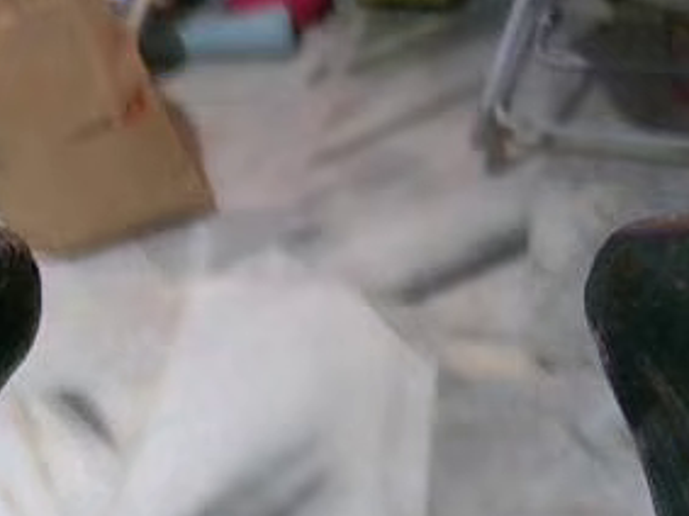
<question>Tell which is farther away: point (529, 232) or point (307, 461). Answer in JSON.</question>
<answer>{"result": "point (529, 232)"}</answer>
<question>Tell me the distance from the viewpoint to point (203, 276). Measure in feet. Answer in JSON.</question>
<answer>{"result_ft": 3.9}</answer>
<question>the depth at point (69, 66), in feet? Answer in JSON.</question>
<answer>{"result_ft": 3.6}</answer>
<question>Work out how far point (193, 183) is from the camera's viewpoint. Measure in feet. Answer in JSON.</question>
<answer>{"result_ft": 4.1}</answer>
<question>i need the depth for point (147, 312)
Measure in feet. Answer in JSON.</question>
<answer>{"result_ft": 3.8}</answer>
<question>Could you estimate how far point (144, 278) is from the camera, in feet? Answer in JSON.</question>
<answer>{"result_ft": 4.0}</answer>
